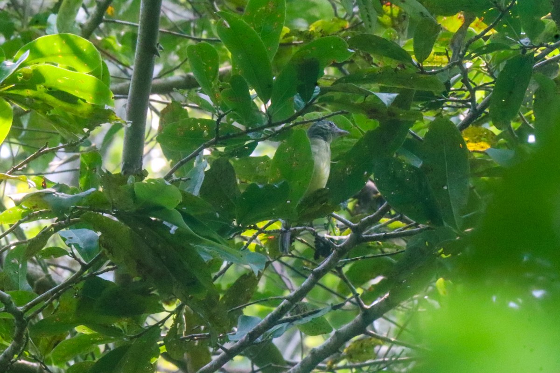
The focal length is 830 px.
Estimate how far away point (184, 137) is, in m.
0.833
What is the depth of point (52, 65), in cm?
76.4
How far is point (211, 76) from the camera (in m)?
0.785
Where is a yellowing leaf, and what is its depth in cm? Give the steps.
Position in the image: (361, 349)
Endpoints: (345, 356), (381, 341)
Size in the image = sqrt((381 - 345)^2 + (356 - 341)^2) = 39 px
Actual size: about 4.9 cm
Distance = focal length * actual size / size in the image = 830 * 4.9 / 39 = 104.3 cm
